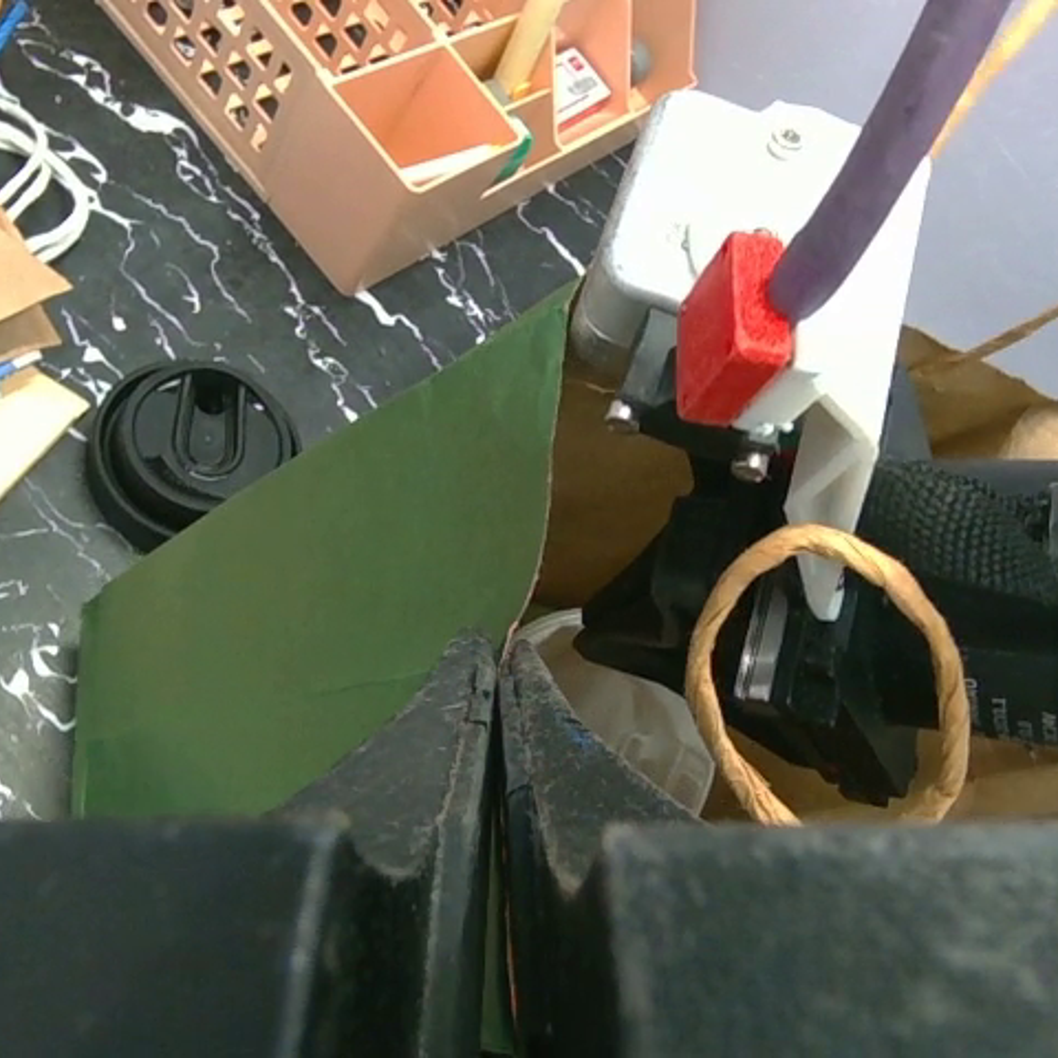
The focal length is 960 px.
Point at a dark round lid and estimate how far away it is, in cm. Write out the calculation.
Pixel: (192, 435)
Opposite edges: (94, 493), (256, 386)
Apparent size = √((256 - 94)² + (493 - 386)²) = 194 px
Physical size ≈ 8.1 cm
Depth = focal length × physical size / apparent size = 960 × 8.1 / 194 = 40.1 cm
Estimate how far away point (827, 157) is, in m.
0.139
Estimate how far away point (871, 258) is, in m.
0.128
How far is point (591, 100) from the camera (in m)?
0.588
